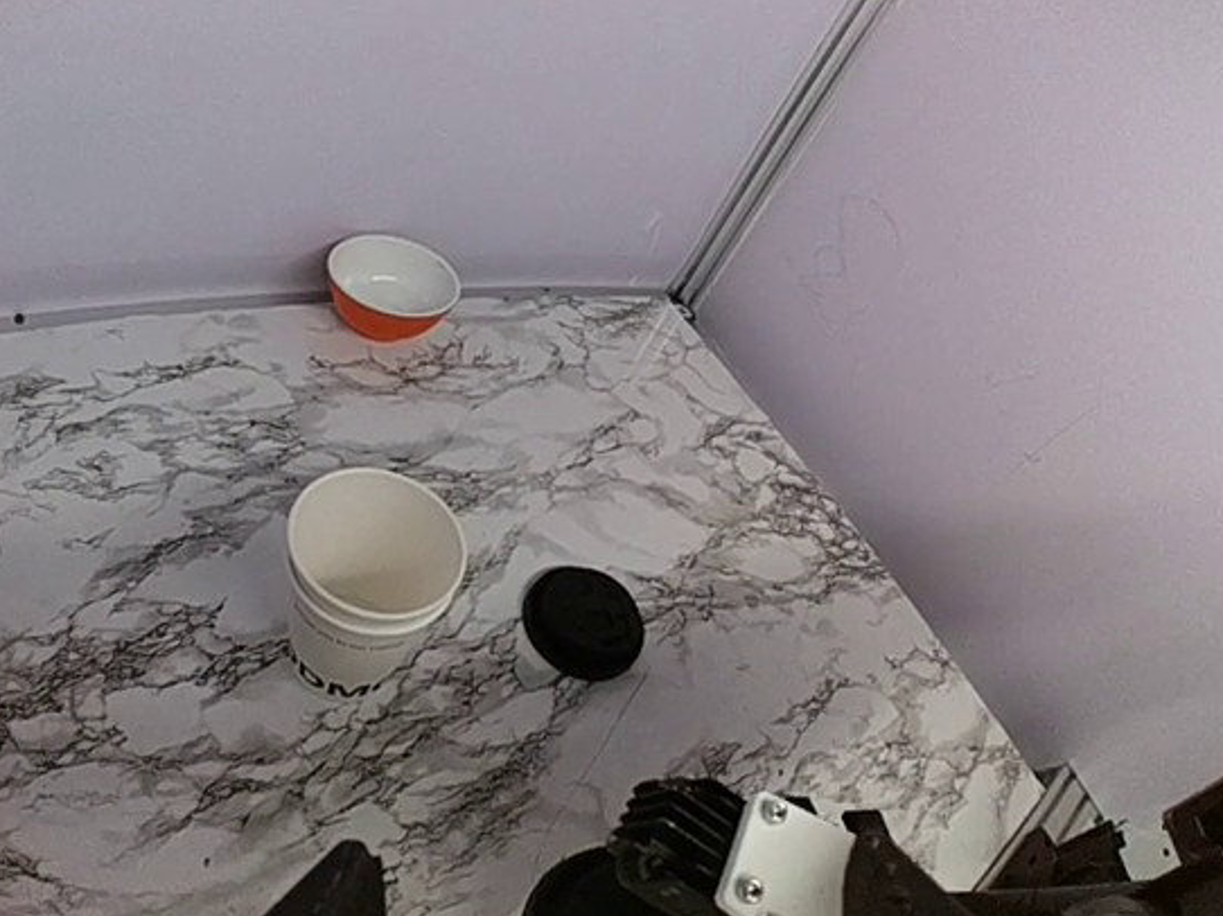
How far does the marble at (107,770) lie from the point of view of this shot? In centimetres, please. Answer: The camera is 32.5 cm from the marble at (107,770).
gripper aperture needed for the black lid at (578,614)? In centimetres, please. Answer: My estimate is 8.8 cm.
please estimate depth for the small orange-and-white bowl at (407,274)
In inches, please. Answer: It's 26.0 in away.
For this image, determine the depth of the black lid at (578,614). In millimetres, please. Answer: Estimated at 513 mm.
